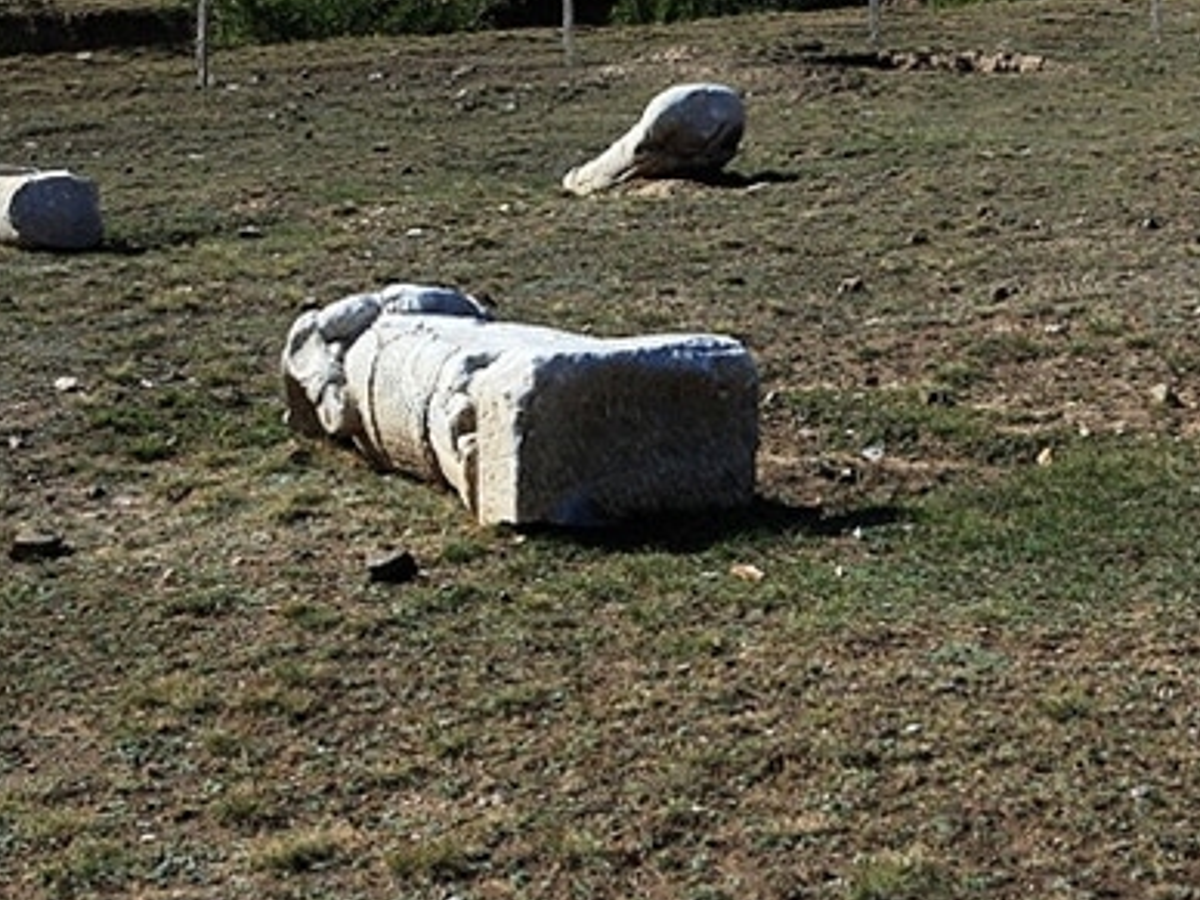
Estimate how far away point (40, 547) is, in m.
8.375
